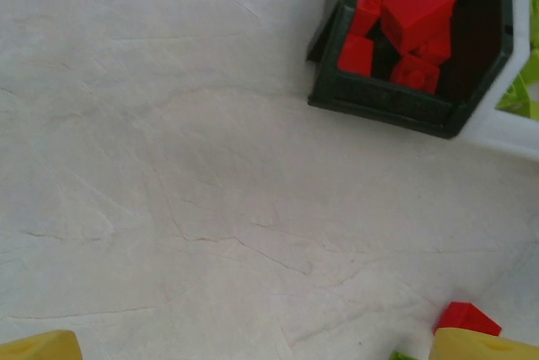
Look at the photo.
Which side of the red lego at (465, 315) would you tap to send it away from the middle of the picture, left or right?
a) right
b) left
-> b) left
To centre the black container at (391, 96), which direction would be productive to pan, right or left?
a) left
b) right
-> b) right
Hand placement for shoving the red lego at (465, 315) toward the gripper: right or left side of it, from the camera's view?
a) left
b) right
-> b) right
